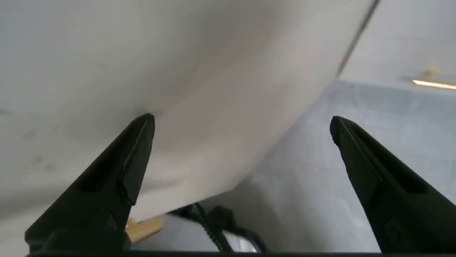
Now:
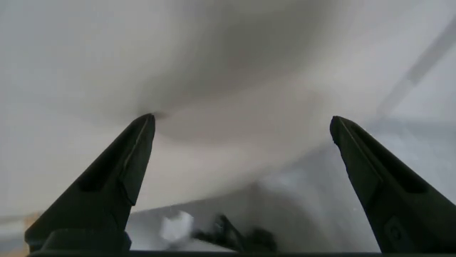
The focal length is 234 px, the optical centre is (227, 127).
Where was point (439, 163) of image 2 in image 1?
[377, 120]
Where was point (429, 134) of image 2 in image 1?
[373, 98]
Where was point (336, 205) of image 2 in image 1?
[294, 154]
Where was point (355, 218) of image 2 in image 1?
[309, 165]
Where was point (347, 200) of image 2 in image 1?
[304, 151]
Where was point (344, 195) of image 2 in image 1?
[302, 147]
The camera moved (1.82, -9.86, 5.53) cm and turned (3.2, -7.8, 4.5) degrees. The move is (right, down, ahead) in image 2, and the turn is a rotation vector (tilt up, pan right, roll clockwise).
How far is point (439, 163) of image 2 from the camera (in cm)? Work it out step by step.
Same point in image 1: (377, 120)
Lens distortion: small
With the camera's turn undone = (377, 120) rotated by (-3.2, 7.8, -4.5) degrees = (426, 119)
Shift in y = 119 − 163 = -44 px
Pixels from centre = 119 − 127 = -8 px
Depth = (focal length × move down − pixels from centre × move ahead) ÷ shift = (234 × (-9.86) − (-8) × 5.53) ÷ (-44) = (-2307.24 − (-44.24)) ÷ (-44) = -2263 ÷ (-44) = 51.4 cm
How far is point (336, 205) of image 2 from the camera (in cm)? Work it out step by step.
Same point in image 1: (294, 154)
Lens distortion: small
With the camera's turn undone = (294, 154) rotated by (-3.2, 7.8, -4.5) degrees = (333, 162)
Shift in y = 162 − 205 = -43 px
Pixels from centre = 162 − 127 = 35 px
Depth = (focal length × move down − pixels from centre × move ahead) ÷ shift = (234 × (-9.86) − 35 × 5.53) ÷ (-43) = (-2307.24 − 193.55) ÷ (-43) = -2500.79 ÷ (-43) = 58.2 cm
